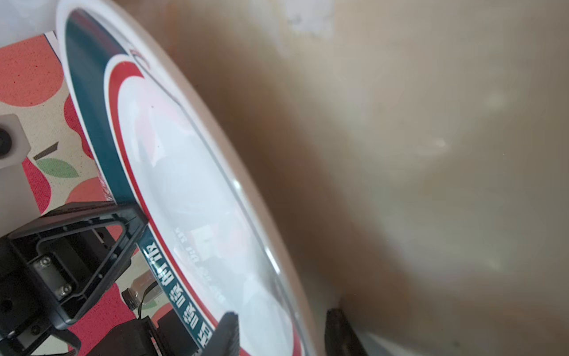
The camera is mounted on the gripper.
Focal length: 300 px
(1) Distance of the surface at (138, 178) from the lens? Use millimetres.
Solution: The surface at (138, 178) appears at a camera distance of 172 millimetres.
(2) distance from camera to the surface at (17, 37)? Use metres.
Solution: Measured from the camera, the surface at (17, 37) is 0.110 metres away.
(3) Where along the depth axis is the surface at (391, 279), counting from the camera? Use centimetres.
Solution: The camera sees the surface at (391, 279) at a depth of 6.8 centimetres.
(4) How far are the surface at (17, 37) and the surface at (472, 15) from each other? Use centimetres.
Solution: The distance of the surface at (17, 37) from the surface at (472, 15) is about 14.9 centimetres.
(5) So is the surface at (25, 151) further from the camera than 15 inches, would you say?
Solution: nope
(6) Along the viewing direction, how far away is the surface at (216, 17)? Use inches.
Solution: The distance between the lens and the surface at (216, 17) is 2.7 inches.
